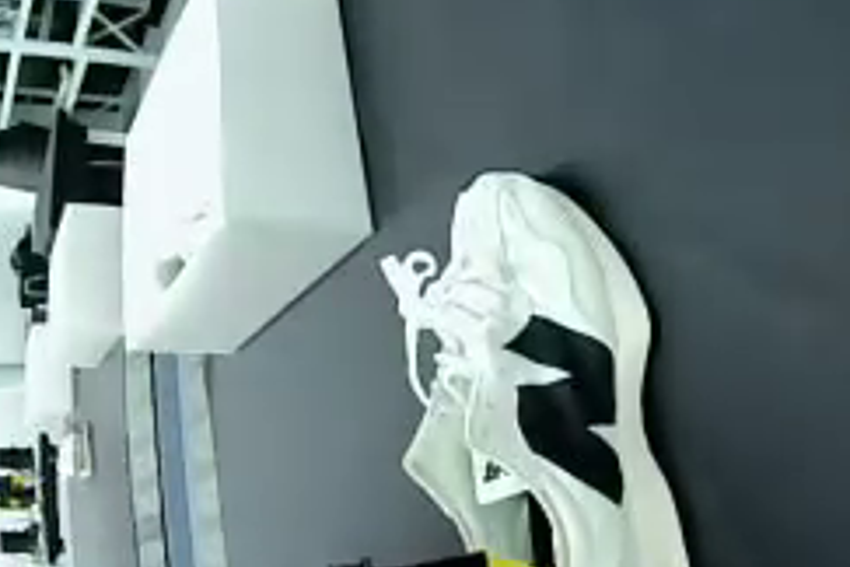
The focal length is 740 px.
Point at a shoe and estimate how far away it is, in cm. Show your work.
Location: (536, 323)
Opposite edges: (414, 440), (642, 404)
Apparent size = sqrt((642 - 414)**2 + (440 - 404)**2) = 231 px
Real size ~ 12.5 cm
Distance from the camera = focal length * real size / apparent size = 740 * 12.5 / 231 = 40.0 cm
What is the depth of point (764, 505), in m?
0.319
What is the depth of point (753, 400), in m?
0.328
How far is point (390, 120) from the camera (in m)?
0.628
